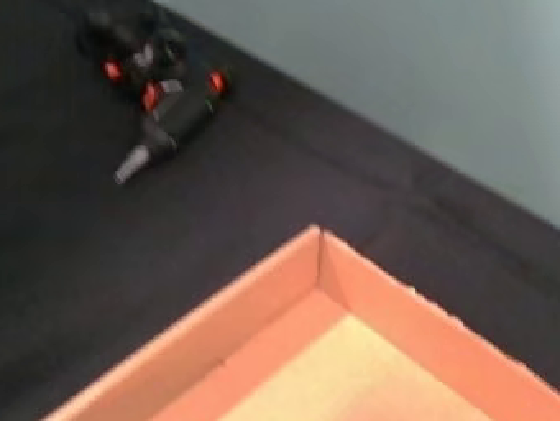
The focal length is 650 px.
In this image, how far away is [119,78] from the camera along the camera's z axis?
42.7 centimetres

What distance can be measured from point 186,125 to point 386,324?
18.5 cm

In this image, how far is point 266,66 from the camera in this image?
1.582 ft

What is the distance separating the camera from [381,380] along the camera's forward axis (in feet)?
0.98

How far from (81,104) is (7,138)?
2.11 inches

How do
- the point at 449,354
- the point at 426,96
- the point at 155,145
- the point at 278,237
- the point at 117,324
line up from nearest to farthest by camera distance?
the point at 449,354
the point at 117,324
the point at 278,237
the point at 155,145
the point at 426,96

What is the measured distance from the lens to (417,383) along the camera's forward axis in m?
0.30

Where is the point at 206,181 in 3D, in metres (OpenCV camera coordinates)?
(-0.044, -0.017, 0.394)

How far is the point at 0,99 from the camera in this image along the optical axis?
445mm

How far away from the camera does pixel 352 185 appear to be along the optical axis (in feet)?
1.29

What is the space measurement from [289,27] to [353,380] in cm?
66.2

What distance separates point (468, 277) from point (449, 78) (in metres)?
0.42

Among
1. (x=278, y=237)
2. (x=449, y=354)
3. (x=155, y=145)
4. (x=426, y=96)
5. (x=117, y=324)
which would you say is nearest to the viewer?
(x=449, y=354)

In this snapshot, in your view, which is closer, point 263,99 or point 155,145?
point 155,145

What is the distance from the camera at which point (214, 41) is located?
504mm

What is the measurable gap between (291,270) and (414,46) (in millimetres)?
498

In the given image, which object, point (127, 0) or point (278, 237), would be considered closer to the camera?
point (278, 237)

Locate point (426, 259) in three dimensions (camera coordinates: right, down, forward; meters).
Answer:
(0.081, 0.027, 0.354)

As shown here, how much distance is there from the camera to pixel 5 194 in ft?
1.25

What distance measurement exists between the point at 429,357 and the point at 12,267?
218 mm

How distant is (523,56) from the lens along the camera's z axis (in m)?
0.64

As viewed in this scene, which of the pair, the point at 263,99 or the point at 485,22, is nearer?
the point at 263,99

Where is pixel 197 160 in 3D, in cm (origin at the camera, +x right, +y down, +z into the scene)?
(-5.0, -3.1, 40.7)
